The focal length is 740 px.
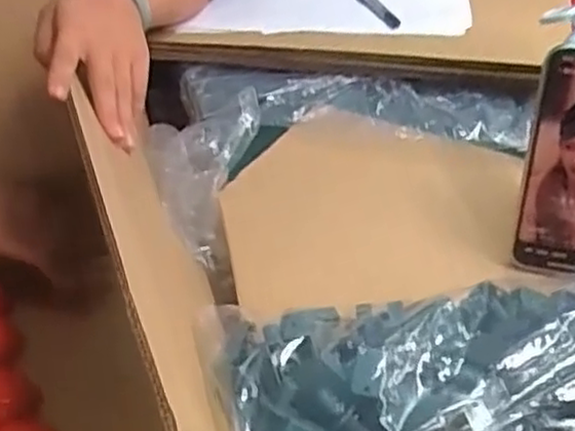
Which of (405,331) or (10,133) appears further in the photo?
(10,133)

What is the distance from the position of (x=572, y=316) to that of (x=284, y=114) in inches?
14.34

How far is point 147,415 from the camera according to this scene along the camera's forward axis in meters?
0.753

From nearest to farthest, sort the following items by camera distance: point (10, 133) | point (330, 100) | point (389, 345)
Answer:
point (389, 345) → point (330, 100) → point (10, 133)

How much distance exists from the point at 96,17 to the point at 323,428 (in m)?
0.417

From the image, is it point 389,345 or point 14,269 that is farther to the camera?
point 14,269

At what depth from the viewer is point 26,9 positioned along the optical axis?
2.501 feet

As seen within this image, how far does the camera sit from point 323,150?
2.117 ft

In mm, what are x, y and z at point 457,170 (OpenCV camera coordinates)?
(143, -38, 637)

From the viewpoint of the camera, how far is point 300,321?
1.389 feet

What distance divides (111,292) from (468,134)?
1.302ft

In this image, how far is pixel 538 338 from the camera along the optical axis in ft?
1.268

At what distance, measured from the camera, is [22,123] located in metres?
0.800

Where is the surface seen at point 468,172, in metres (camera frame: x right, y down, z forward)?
(0.151, -0.036, 0.633)

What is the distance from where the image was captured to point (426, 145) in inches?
25.18

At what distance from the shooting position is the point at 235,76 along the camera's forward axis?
2.445 feet

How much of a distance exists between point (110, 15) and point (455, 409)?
0.446m

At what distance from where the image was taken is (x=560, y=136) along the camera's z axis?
48.6cm

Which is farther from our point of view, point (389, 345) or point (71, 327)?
point (71, 327)

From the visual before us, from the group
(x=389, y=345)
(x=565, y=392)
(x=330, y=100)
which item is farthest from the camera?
(x=330, y=100)

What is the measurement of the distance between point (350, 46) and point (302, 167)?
15.7 cm

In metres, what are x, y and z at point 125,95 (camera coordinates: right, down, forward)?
(-0.133, -0.098, 0.603)

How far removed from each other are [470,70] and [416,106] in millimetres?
59
